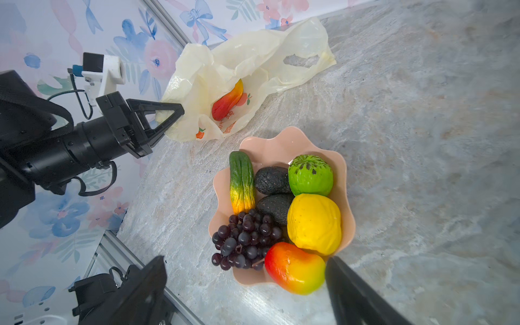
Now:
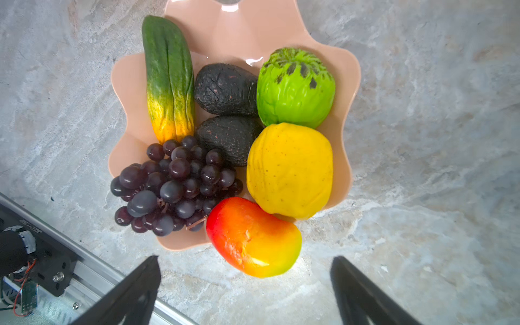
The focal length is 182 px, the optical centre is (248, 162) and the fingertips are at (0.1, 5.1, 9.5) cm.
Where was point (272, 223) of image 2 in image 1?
[303, 254]
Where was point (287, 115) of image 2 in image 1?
[304, 189]
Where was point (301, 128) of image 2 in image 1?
[312, 195]
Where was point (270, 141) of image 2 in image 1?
[296, 204]
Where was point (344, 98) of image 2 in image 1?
[341, 177]
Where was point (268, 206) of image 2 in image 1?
[299, 243]
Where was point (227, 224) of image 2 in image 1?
[276, 255]
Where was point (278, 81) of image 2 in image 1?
[296, 172]
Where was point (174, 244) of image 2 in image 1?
[245, 280]
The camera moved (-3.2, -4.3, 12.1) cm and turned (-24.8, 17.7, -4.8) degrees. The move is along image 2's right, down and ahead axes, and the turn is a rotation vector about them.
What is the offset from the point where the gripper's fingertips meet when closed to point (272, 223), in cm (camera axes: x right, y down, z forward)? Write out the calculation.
In image 1: (303, 254)
Lens distortion: small, but non-square pixels can throw off triangulation
Depth ≈ 14.3 cm
Right of the camera ≈ 1.8 cm
Down from the camera ≈ 4.5 cm
From the fingertips = (right, down, depth) - fingertips = (1.8, 4.5, 14.3) - (0.1, 5.1, 9.5) = (1.7, -0.6, 4.8) cm
Between the fingers? no
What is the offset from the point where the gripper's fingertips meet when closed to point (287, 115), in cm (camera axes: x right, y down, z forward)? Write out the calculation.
In image 1: (304, 189)
Lens distortion: small
With the camera's turn undone = (304, 189) rotated by (24.8, -17.7, 4.8) degrees = (247, 111)
Parallax in x = 247 - 287 = -40 px
Pixels from centre = 247 - 248 = -1 px
Depth = (focal length * move right - pixels from centre * move ahead) / parallax = (182 * (-3.2) - (-1) * 12.1) / (-40) = (-582.4 - (-12.1)) / (-40) = -570.3 / (-40) = 14.3 cm
Right of the camera ≈ 3.0 cm
Down from the camera ≈ -3.4 cm
From the fingertips = (right, down, depth) - fingertips = (3.0, -3.4, 14.3) - (0.1, 5.1, 9.5) = (2.9, -8.5, 4.8) cm
Between the fingers? no
